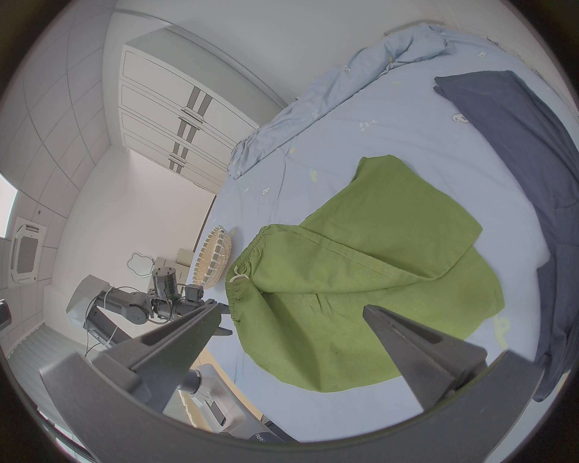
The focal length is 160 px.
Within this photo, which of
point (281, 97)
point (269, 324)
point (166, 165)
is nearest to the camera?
point (269, 324)

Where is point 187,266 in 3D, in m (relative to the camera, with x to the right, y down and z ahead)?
(-2.137, 0.734, 2.908)

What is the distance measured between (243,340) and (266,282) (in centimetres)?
13.1

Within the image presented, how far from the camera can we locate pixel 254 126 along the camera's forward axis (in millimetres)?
1163

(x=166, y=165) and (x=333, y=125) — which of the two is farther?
(x=166, y=165)

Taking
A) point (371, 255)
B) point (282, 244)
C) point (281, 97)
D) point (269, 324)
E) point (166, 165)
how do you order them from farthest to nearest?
point (166, 165) > point (281, 97) > point (282, 244) > point (269, 324) > point (371, 255)

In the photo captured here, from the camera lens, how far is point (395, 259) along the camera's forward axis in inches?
7.09

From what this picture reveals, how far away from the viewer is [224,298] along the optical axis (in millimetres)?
486

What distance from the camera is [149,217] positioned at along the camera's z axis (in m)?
2.652

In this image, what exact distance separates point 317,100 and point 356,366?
778mm

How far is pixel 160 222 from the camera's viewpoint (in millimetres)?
2817

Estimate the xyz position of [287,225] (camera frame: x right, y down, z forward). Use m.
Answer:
(-0.003, -0.015, 0.361)

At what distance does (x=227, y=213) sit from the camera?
0.823 meters

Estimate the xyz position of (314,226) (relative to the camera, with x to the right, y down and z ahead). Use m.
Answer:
(0.047, -0.010, 0.288)

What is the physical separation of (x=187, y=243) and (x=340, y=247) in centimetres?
383.5

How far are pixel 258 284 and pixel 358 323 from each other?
216mm

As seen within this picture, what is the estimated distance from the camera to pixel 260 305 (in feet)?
0.945

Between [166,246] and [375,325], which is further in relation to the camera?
[166,246]

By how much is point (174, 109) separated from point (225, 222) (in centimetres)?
128.8

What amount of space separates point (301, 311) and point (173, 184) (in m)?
3.830

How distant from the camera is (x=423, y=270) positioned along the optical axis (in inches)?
5.95

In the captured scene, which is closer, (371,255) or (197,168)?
(371,255)

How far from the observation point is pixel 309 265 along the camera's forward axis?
259 mm
